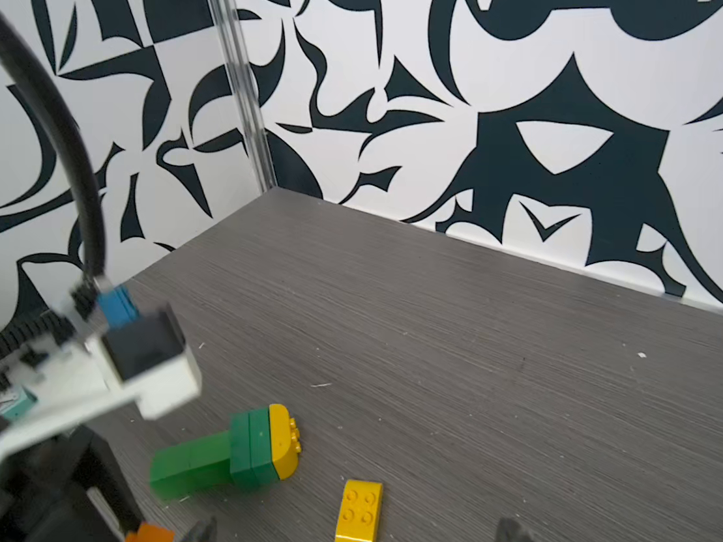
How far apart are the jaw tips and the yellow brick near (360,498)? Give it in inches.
About 11.8 in.
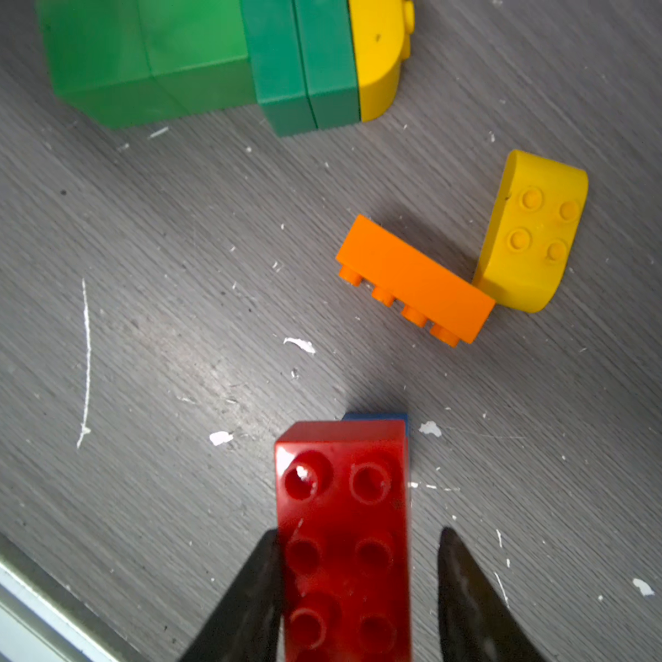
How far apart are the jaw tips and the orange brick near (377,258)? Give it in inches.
About 3.6 in.
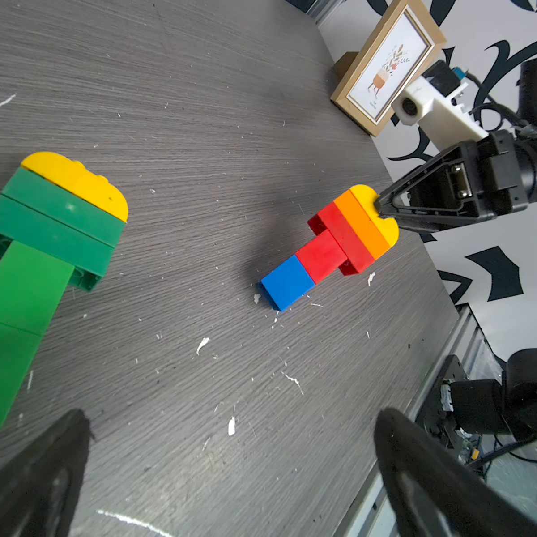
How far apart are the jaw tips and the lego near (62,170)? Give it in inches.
About 6.4 in.
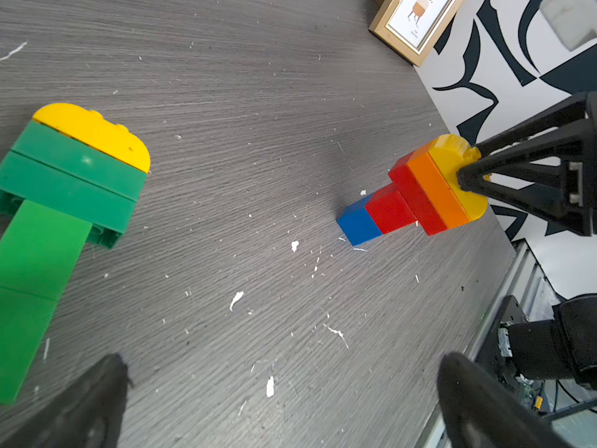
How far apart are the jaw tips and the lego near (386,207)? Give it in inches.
About 8.9 in.
